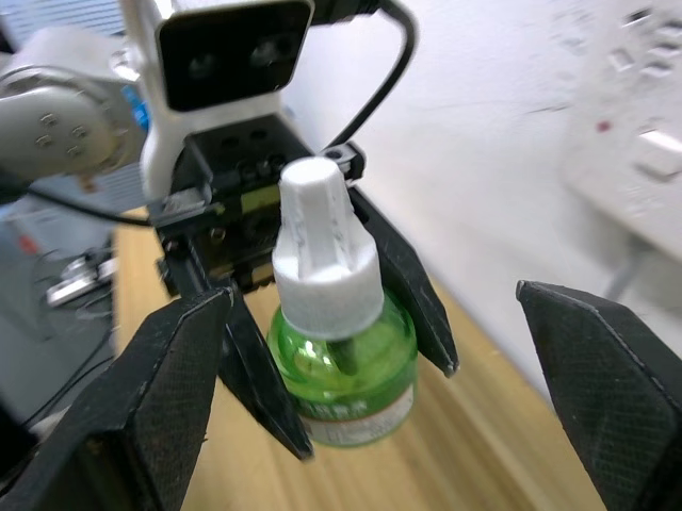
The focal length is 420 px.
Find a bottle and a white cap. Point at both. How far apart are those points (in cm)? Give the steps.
Bottle: at (342, 340), depth ≈ 10.5 cm
White cap: at (325, 258), depth ≈ 9.6 cm
Difference in the image plane ≈ 2.1 cm
Depth difference = 10.5 - 9.6 = 0.9 cm
Total distance = √(difference in the image plane² + depth difference²) = √(2.1² + 0.9²) = 2.3 cm
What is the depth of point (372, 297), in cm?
10.3
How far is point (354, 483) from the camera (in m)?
0.255
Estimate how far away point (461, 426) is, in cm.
27.8
